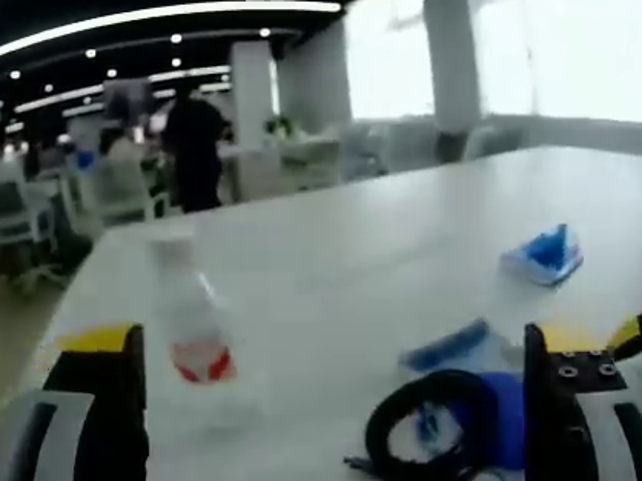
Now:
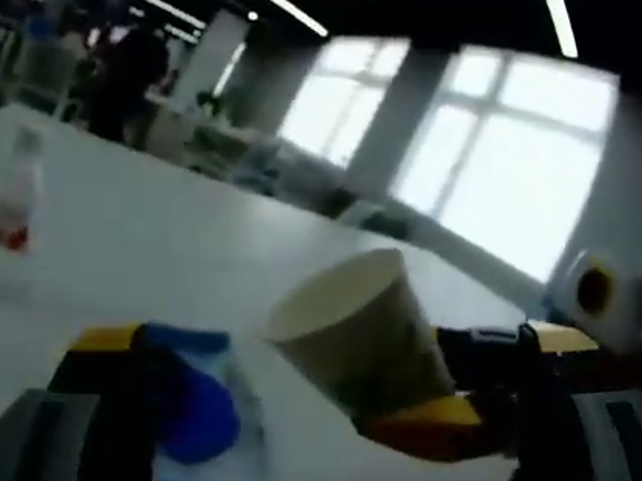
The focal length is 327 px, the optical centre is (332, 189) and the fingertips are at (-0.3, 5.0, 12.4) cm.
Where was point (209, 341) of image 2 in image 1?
[470, 337]
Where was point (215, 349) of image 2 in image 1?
[477, 341]
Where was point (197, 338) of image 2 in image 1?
[457, 342]
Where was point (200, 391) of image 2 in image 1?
[500, 390]
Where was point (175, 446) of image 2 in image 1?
[509, 462]
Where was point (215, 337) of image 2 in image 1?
[473, 329]
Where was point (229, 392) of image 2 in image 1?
[518, 374]
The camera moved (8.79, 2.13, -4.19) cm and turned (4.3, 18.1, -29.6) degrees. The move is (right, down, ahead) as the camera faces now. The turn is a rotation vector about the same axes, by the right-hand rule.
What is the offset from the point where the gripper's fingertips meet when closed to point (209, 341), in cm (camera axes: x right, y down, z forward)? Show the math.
In image 1: (470, 337)
Lens distortion: too large to triangulate
Depth by eye ≈ 31.7 cm
Right of the camera ≈ -13.7 cm
Down from the camera ≈ 17.0 cm
From the fingertips = (right, down, depth) − fingertips = (-13.7, 17.0, 31.7) − (-0.3, 5.0, 12.4) = (-13.4, 12.0, 19.3) cm
Between the fingers? no
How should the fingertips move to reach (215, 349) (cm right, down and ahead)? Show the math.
In image 1: (477, 341)
Lens distortion: too large to triangulate
Depth by eye ≈ 31.7 cm
Right of the camera ≈ -13.0 cm
Down from the camera ≈ 17.9 cm
From the fingertips = (right, down, depth) − fingertips = (-13.0, 17.9, 31.7) − (-0.3, 5.0, 12.4) = (-12.7, 12.9, 19.3) cm
Between the fingers? no
